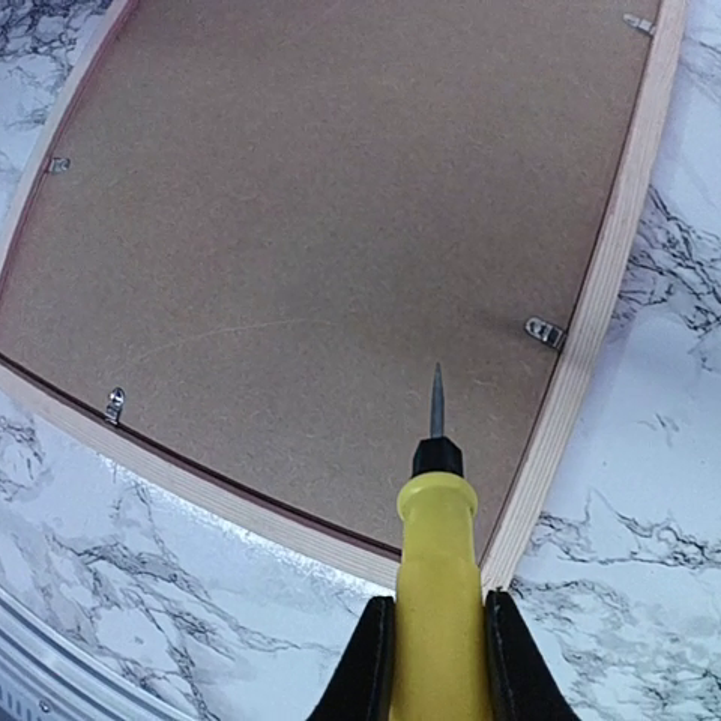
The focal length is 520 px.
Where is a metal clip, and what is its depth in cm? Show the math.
Position in the image: (539, 329)
Endpoints: (526, 323), (563, 341)
Span in the image = sqrt((563 - 526)^2 + (341 - 323)^2) = 41 px
Real span: about 1.8 cm
Distance = focal length * real span / span in the image = 520 * 1.8 / 41 = 22.8 cm
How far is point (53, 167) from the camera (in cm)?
23.4
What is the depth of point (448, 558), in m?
0.095
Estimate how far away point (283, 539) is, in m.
0.213
